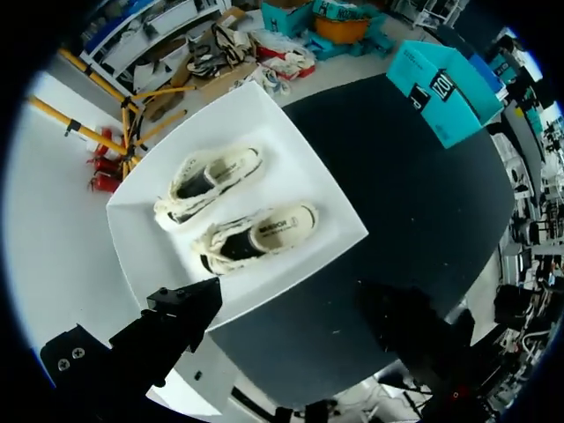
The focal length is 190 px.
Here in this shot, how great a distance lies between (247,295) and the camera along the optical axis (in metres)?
0.328

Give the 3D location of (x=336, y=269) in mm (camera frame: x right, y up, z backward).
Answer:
(96, -103, -346)

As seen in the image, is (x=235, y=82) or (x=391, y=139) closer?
(x=391, y=139)

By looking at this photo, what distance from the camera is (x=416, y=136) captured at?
359mm

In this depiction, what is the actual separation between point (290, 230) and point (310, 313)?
17.8 centimetres

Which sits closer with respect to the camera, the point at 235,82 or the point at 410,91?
the point at 410,91

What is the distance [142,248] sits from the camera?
30.0 cm

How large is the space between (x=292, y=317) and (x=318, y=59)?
5.824ft

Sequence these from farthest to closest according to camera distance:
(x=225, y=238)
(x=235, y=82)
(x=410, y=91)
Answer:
(x=235, y=82)
(x=410, y=91)
(x=225, y=238)

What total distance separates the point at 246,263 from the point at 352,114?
1.286 ft

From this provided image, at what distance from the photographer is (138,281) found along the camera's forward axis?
0.829ft

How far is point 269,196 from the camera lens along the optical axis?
363 mm

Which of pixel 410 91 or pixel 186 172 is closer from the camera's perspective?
pixel 186 172

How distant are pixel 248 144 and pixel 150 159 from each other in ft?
0.639

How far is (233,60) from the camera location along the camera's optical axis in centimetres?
104.0

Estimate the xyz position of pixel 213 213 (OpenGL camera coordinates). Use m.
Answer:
(-0.152, 0.005, -0.366)

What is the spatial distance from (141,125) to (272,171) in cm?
193.9

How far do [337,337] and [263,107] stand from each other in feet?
1.631

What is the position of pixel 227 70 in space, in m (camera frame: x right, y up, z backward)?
(-0.492, 1.210, -1.143)

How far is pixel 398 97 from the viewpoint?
1.216ft

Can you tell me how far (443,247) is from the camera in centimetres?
33.2

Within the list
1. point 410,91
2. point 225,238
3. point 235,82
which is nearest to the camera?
point 225,238

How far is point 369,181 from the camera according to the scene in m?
0.357
